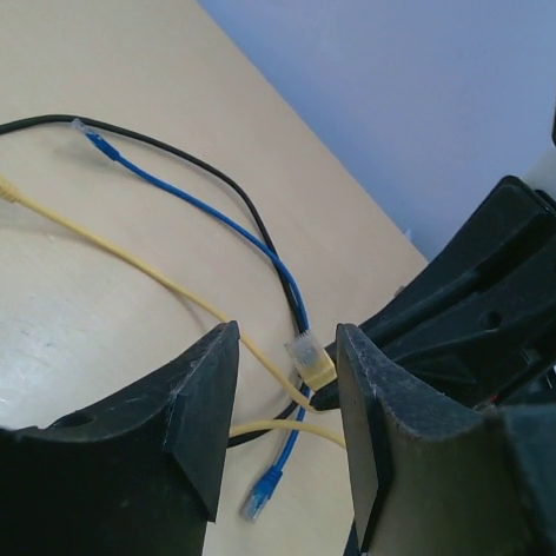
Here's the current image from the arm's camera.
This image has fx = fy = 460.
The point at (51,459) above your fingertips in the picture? no
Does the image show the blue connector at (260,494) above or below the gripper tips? below
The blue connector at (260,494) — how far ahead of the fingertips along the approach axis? 0.9 cm
